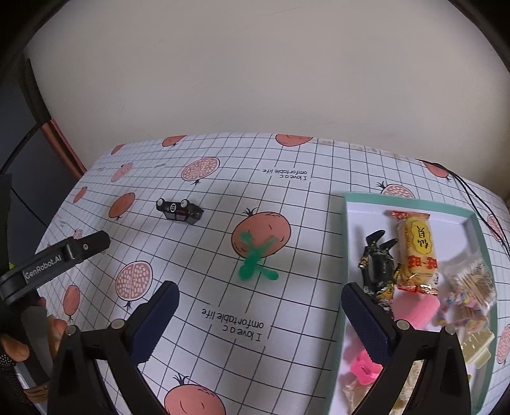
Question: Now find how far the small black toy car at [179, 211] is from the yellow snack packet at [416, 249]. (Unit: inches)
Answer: 11.0 in

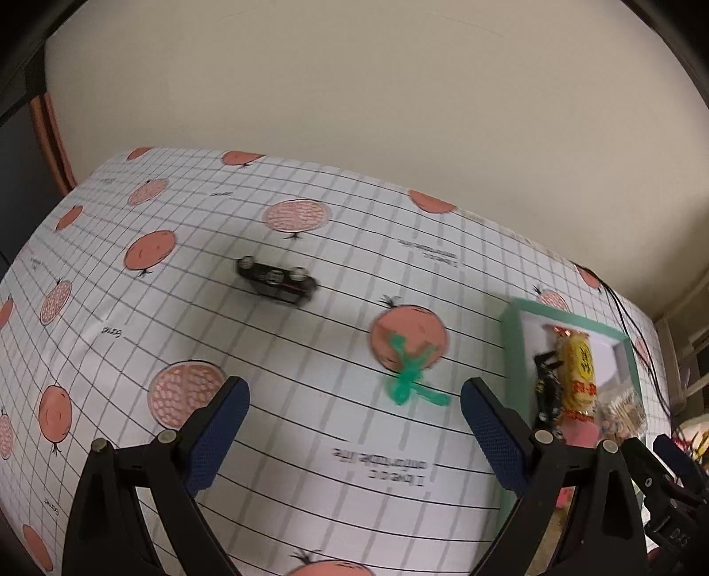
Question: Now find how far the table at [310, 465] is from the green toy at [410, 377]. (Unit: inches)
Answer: 3.8 in

